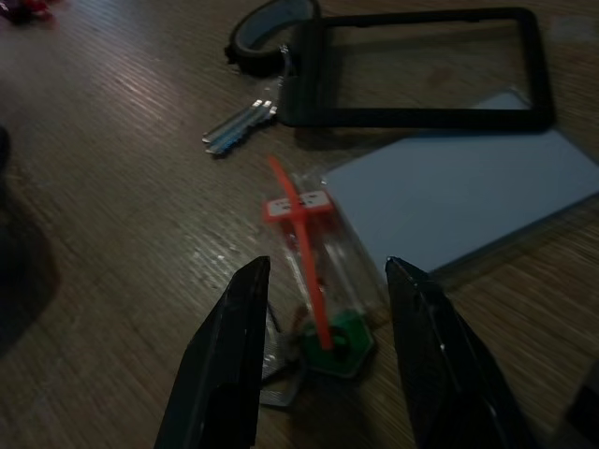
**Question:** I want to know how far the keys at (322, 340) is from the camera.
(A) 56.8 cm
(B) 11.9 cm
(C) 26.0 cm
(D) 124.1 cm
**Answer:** (B) 11.9 cm

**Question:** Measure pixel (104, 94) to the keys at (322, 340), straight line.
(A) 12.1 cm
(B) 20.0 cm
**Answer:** (B) 20.0 cm

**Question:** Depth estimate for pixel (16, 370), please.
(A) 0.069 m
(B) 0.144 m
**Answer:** (B) 0.144 m

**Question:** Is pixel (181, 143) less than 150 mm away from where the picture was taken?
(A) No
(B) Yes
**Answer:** (A) No

